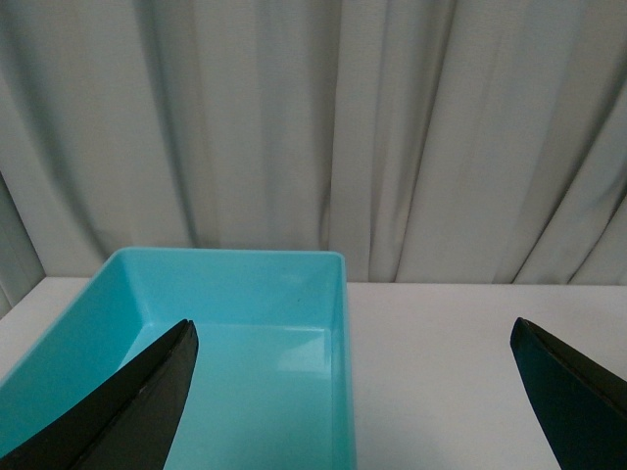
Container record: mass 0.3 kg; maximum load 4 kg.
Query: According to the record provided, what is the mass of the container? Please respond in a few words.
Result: 0.3 kg
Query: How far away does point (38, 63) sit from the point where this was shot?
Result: About 392 mm
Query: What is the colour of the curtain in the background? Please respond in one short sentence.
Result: The curtain is light grey.
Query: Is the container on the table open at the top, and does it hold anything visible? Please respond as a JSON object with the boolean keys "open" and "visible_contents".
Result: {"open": true, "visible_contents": false}
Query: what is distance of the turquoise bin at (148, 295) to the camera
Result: About 444 mm
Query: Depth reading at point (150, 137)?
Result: About 410 mm
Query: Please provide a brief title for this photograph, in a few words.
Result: Empty turquoise bin before a curtain
